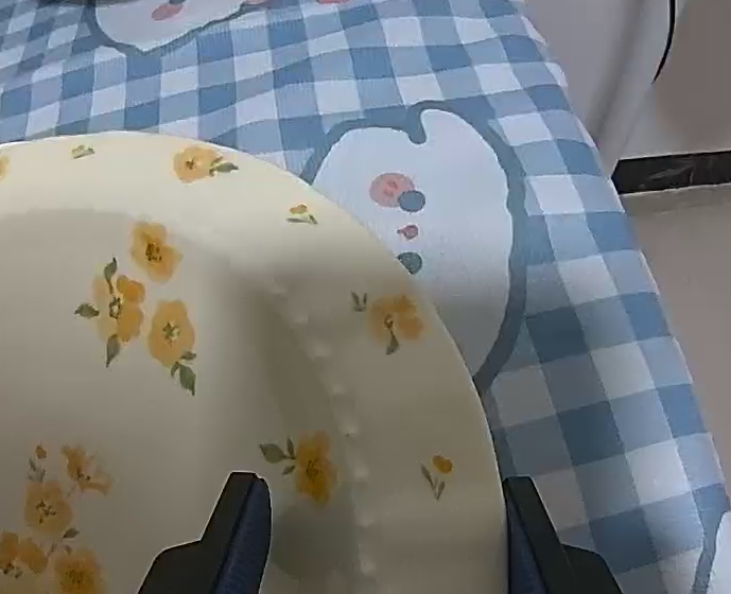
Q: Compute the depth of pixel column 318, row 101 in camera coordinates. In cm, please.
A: Approx. 22.1 cm.
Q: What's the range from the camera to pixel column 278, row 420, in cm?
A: Approx. 12.5 cm.
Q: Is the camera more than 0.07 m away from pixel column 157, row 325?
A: Yes.
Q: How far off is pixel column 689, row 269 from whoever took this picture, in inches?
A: Approx. 40.0 in.
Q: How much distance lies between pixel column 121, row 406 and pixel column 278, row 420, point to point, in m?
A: Approx. 0.044 m.
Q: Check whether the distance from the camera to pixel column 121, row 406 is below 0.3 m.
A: Yes.
